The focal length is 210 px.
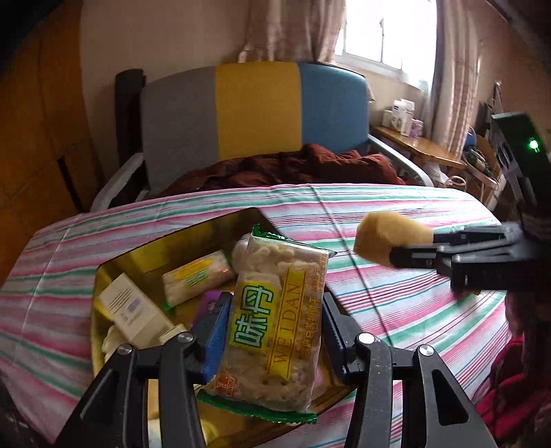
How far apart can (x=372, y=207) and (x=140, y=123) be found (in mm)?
1032

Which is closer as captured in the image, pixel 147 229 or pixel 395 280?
pixel 395 280

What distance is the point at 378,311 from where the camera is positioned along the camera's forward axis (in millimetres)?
250

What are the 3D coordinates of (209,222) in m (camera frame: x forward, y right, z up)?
(0.304, -0.096, 0.029)

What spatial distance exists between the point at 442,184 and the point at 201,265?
1275 millimetres

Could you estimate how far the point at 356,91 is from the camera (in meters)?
0.807

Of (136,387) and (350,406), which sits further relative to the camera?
(350,406)

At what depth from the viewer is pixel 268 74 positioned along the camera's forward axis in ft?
2.381

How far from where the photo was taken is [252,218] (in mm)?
328

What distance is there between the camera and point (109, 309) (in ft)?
0.610

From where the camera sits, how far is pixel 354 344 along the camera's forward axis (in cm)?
7.3

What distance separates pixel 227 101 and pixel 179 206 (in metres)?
0.629

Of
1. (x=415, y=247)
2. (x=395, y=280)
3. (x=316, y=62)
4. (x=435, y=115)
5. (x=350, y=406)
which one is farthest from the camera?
(x=435, y=115)

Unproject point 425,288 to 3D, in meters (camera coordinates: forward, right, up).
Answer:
(0.274, 0.245, -0.076)

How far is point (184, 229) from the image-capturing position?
0.954 feet

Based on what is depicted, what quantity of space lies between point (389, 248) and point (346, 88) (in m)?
1.030

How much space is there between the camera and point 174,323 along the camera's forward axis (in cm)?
23.8
